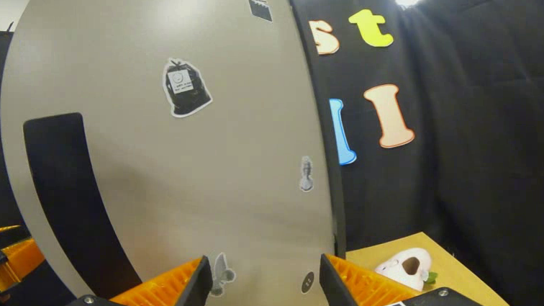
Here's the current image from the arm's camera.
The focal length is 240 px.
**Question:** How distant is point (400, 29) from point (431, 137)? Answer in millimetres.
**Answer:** 709mm

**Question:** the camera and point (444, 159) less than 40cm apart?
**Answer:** No

